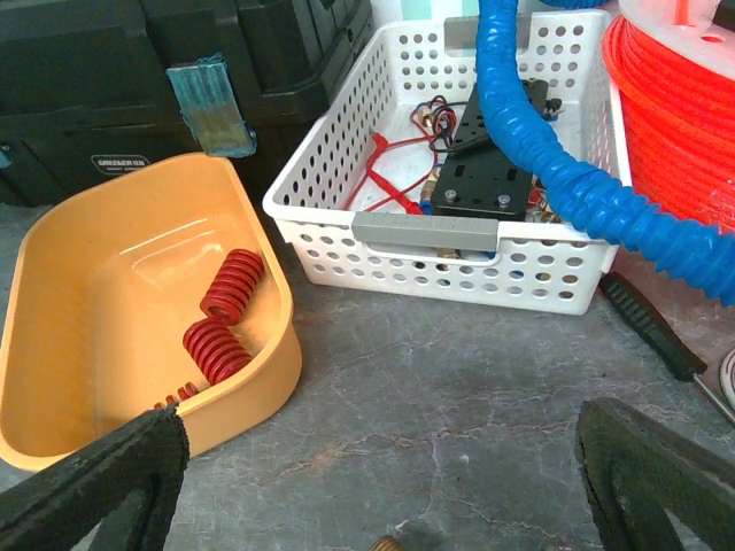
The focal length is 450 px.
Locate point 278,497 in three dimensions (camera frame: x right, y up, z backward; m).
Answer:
(-0.046, -0.120, -0.237)

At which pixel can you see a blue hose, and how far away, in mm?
(551,149), 221 mm

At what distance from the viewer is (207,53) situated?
0.30 m

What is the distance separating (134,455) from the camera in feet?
0.26

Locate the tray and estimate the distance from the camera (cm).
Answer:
[103, 299], 35.8 cm

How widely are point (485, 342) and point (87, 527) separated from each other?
243 mm

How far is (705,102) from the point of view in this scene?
0.23 m

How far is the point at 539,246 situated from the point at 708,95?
0.12 m

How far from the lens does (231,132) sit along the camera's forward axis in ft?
1.10

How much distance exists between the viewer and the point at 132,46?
30.3 centimetres

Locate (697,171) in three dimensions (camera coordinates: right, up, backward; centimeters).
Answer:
(18.9, 5.8, -25.0)

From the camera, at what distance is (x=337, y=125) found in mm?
354

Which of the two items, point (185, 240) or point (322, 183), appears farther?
point (185, 240)

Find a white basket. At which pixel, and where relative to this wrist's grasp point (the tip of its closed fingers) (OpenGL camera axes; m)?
(459, 247), offset (0.050, 0.047, -0.141)

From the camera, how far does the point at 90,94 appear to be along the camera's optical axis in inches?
13.64

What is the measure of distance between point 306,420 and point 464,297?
0.414 feet

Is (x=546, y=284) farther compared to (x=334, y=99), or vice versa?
(x=334, y=99)

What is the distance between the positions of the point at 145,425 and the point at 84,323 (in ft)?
1.01

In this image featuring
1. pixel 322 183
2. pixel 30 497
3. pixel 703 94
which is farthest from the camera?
pixel 322 183

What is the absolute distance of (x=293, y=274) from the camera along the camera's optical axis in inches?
13.57
